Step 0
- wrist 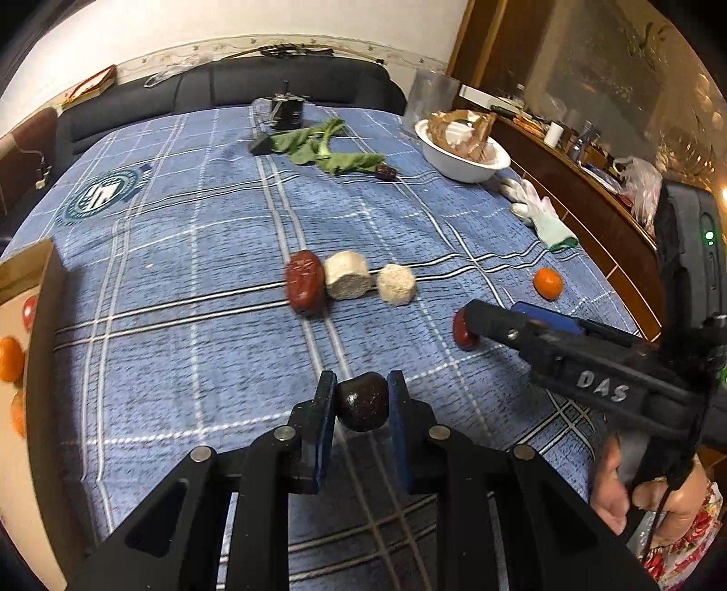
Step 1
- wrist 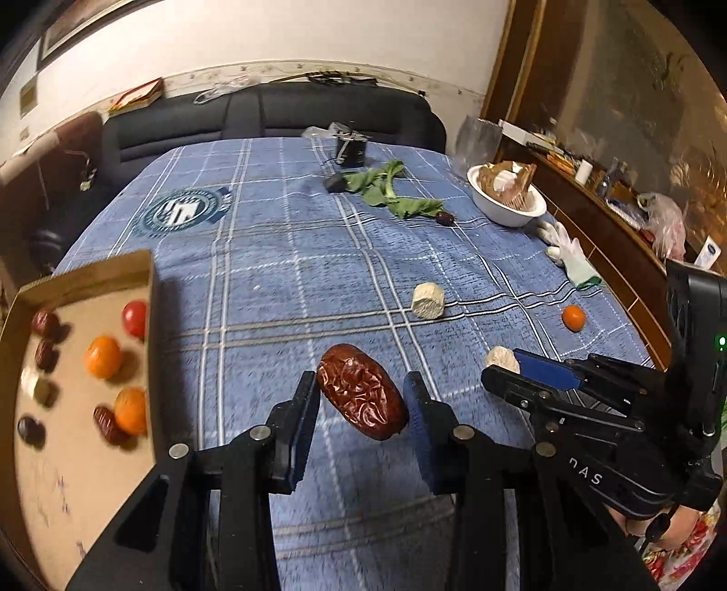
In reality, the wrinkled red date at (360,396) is 2.5 cm wide.
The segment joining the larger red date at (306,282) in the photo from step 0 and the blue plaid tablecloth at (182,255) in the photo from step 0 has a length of 11.0 cm.
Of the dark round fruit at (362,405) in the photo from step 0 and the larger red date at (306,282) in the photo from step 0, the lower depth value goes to the dark round fruit.
